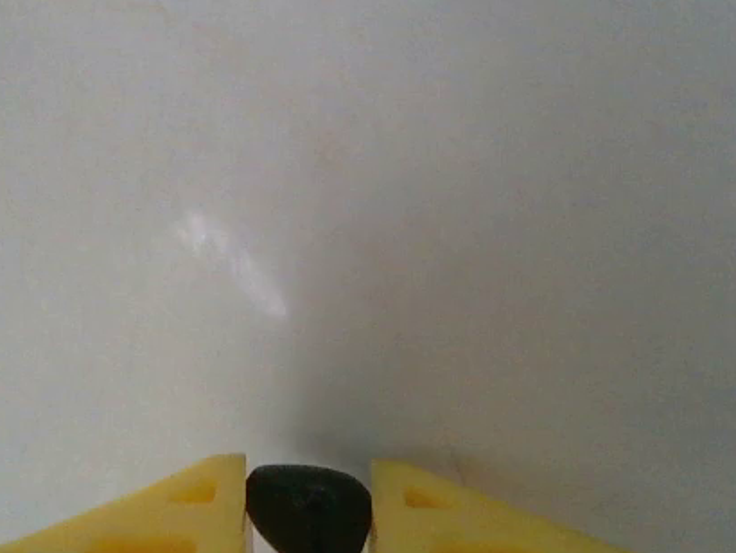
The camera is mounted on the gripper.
Between the point at 52,94 and the point at 69,444, which is further from where the shot was taken?
[a] the point at 69,444
[b] the point at 52,94
Answer:
a
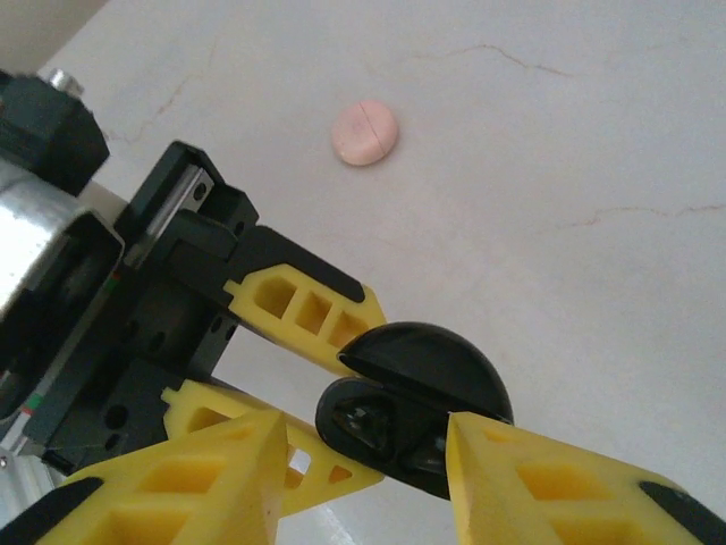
Between the point at 390,63 and the point at 491,387, which is further from where the shot was taken?
[a] the point at 390,63
[b] the point at 491,387
Answer:
a
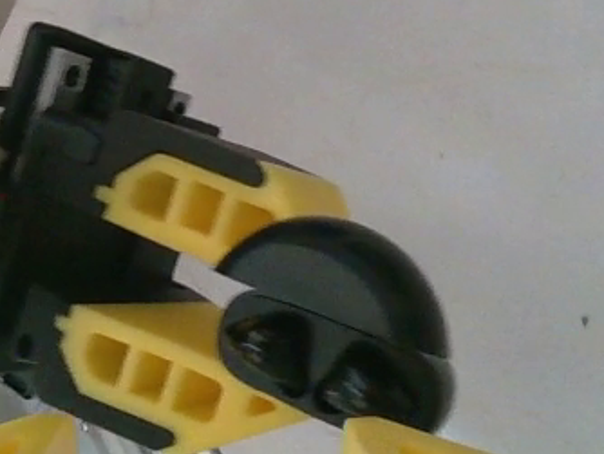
Between the point at 447,221 and the point at 223,283, which is further from where the shot was taken?
[a] the point at 447,221
[b] the point at 223,283
Answer:
b
